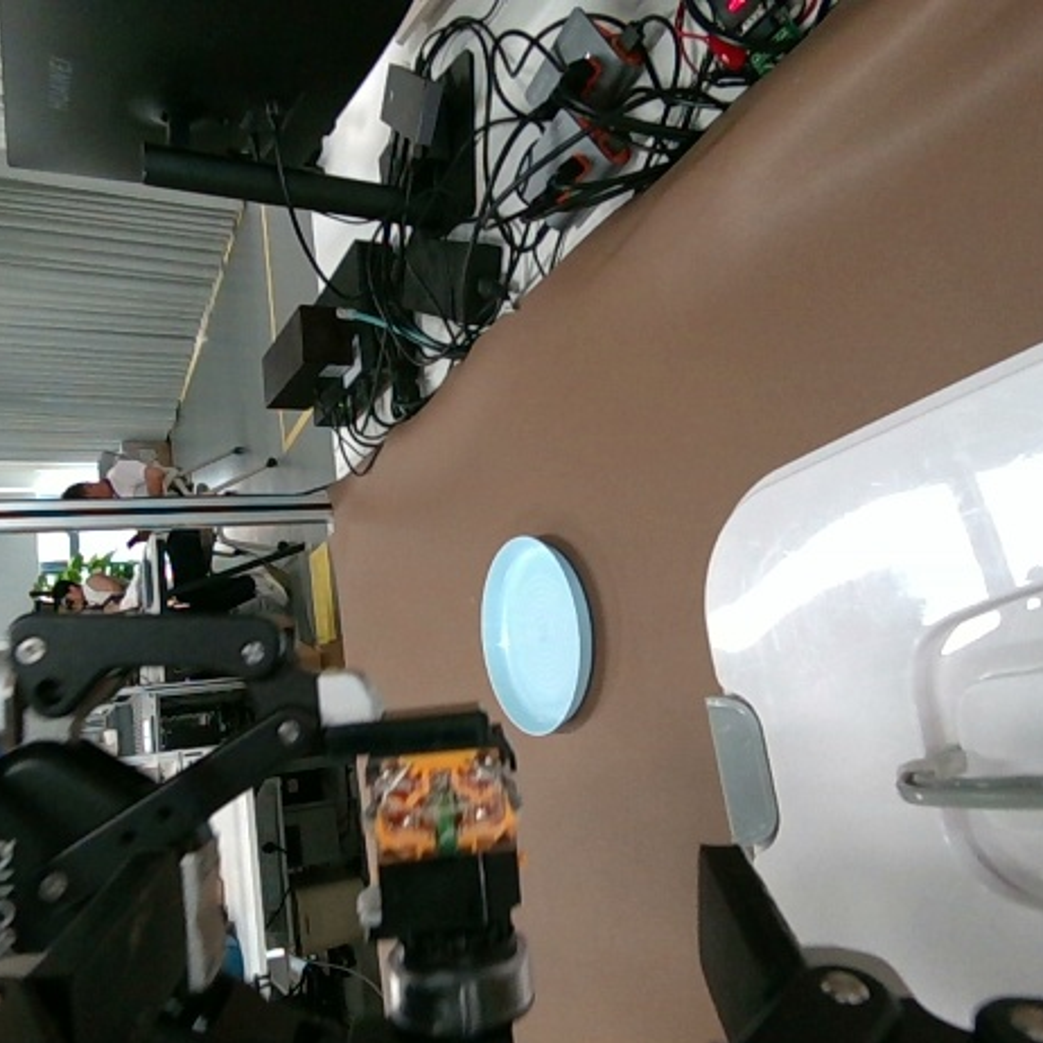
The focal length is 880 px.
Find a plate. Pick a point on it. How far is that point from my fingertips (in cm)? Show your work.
Where the fingertips would meet: at (439, 863), depth ~ 16.4 cm
Plate: at (533, 599), depth ~ 82.7 cm
Ahead = object depth - fingertip depth = 82.7 - 16.4 = 66.3 cm
Right of the fingertips ~ 4.5 cm
Down from the fingertips ~ -0.9 cm
Distance = sqrt(ahead**2 + right**2 + down**2) = sqrt(66.3**2 + 4.5**2 + (-0.9)**2) = 66.5 cm
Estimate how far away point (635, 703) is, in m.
0.70
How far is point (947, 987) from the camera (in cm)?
29.5
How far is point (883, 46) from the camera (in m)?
0.48
